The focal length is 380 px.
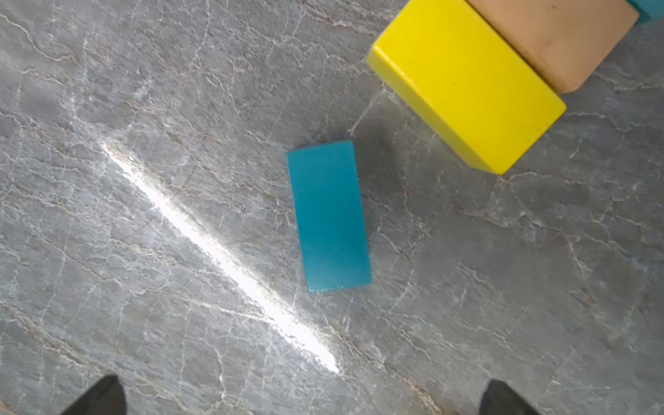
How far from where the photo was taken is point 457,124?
5.13 inches

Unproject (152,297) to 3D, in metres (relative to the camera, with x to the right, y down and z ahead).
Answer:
(-0.083, 0.039, 0.171)

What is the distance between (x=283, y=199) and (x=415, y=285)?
6.7cm

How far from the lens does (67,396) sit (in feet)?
0.59

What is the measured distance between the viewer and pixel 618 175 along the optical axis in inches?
6.51

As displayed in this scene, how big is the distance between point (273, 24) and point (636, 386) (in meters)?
0.21

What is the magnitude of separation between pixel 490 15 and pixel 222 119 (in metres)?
0.11

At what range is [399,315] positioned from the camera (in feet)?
0.57

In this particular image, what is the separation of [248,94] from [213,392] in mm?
130

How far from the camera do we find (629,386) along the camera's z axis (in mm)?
182

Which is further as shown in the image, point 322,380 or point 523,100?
point 322,380

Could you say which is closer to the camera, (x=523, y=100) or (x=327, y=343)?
(x=523, y=100)

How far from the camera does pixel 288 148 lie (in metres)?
0.16

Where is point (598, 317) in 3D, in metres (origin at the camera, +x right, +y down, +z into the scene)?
(0.112, 0.043, 0.176)

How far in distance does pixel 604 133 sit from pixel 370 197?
9.6cm

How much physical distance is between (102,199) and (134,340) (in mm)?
64

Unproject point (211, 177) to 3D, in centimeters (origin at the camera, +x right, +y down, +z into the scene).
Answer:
(-5.3, -1.3, 16.2)

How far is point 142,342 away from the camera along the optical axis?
0.575 feet

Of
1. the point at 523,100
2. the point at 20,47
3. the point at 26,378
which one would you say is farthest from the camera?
the point at 26,378

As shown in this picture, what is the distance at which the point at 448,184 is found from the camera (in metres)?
0.16

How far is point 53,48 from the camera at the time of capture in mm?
151

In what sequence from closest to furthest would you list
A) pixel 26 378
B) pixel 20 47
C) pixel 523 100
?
pixel 523 100 < pixel 20 47 < pixel 26 378

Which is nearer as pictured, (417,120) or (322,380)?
(417,120)
